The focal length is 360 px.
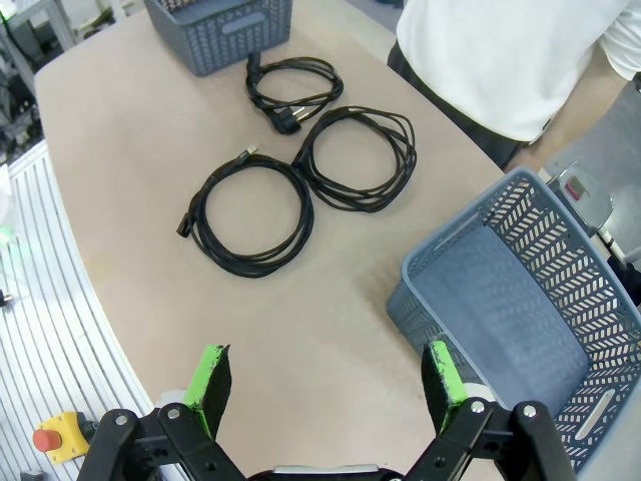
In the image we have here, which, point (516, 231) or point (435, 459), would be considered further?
point (516, 231)

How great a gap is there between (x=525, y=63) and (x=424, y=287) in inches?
14.43

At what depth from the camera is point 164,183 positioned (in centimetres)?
48.6

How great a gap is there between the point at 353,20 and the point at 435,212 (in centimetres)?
212.8

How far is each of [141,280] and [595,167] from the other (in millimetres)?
2082

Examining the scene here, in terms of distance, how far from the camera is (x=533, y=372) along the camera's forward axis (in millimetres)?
404

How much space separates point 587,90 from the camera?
418 mm

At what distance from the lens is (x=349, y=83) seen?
580 mm

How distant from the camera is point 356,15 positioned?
207.2cm

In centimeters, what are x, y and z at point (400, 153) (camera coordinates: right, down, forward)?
(11.8, -14.2, 52.1)

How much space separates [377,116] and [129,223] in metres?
0.412

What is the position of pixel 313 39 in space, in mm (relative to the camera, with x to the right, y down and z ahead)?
(-14, -409, 627)

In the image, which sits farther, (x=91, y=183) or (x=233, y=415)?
(x=91, y=183)

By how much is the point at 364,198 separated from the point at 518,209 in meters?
0.209

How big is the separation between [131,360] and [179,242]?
0.167 meters

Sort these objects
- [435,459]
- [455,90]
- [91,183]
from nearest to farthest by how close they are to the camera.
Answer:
[435,459] < [91,183] < [455,90]

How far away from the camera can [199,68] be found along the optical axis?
54.8cm

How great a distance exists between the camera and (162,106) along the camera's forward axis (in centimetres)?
54.4

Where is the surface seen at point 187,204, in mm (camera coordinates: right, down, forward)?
(-185, -61, 475)

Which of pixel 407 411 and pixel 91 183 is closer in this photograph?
pixel 407 411

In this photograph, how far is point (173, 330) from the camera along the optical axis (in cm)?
41.0

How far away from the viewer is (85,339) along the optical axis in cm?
52.4

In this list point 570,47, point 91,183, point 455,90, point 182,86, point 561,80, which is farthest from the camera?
point 182,86
